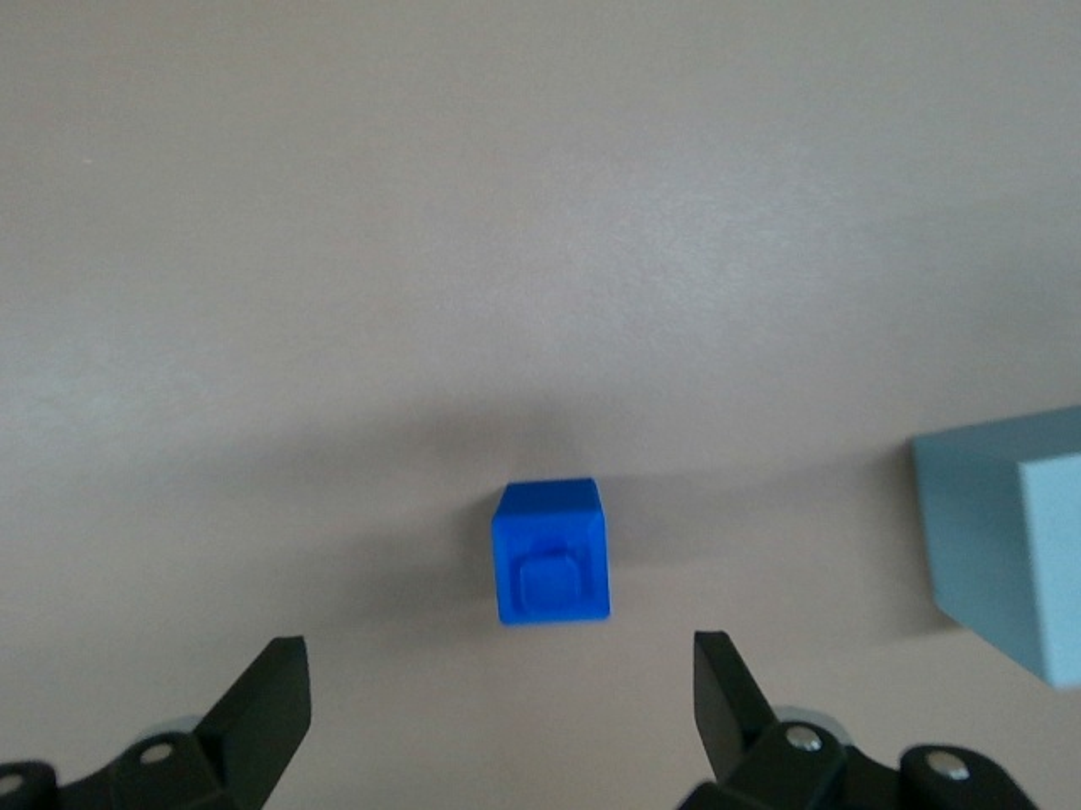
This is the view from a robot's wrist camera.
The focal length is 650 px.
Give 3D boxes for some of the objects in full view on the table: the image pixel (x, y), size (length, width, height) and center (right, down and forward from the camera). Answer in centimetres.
1. blue plastic block: [549, 537]; [4.7, 4.5, 7.3]; [0.5, 6.1, 29.5] cm

